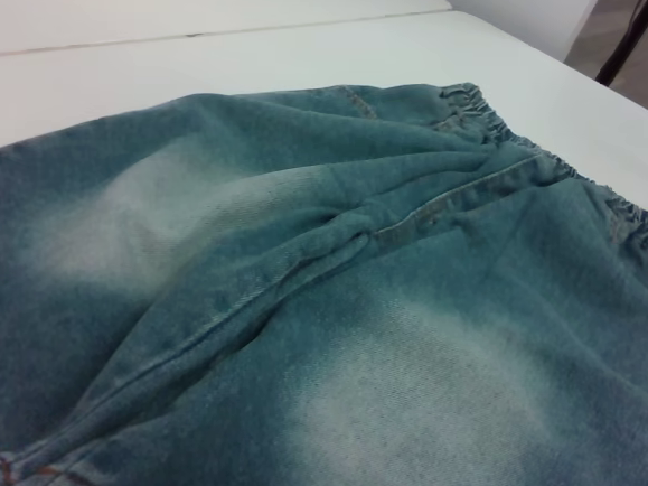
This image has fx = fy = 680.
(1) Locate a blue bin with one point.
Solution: not in frame
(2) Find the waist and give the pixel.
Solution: column 482, row 112
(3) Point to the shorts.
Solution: column 292, row 314
